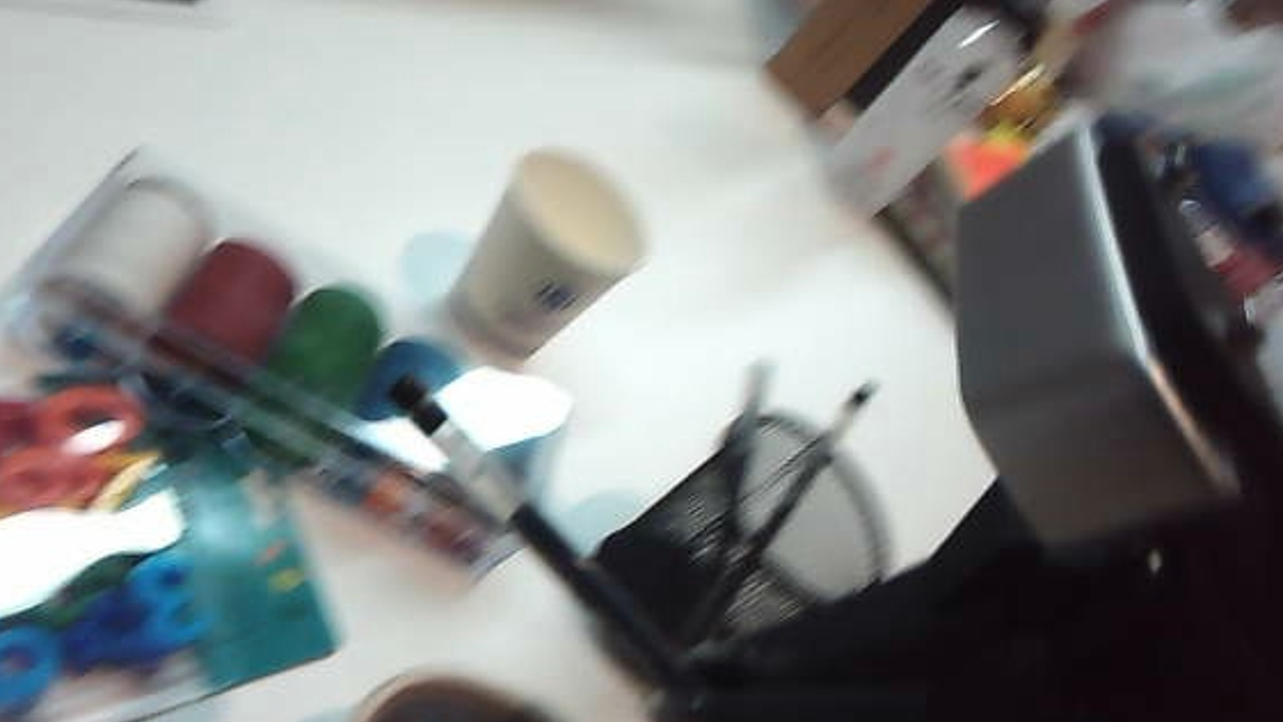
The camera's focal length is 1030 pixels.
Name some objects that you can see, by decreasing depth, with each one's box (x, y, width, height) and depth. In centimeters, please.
white paper cup: [451, 151, 194, 205], 46.6 cm
black mesh pen holder: [595, 414, 292, 237], 41.5 cm

